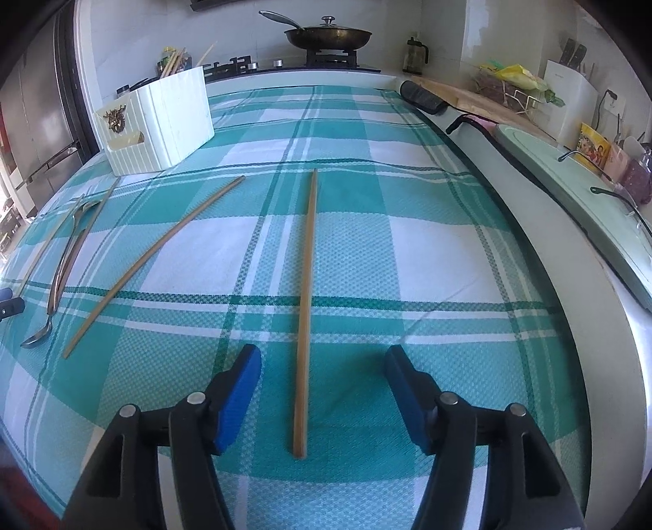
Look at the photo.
Operator: Please report the distance between the lens and the holder located at (159, 123).
1) 8.3 inches
2) 12.6 inches
Robot: 1) 8.3 inches
Operator: For this image, is pixel (386, 89) less than 49 inches away from the camera?
1) Yes
2) No
Robot: 1) Yes
Operator: What distance separates the teal checked cloth located at (408, 253) from the camera?
1) 13.0 inches
2) 6.4 inches
Robot: 2) 6.4 inches
Operator: Less than 10 inches from the camera: is that where pixel (238, 315) is?
1) Yes
2) No
Robot: 1) Yes
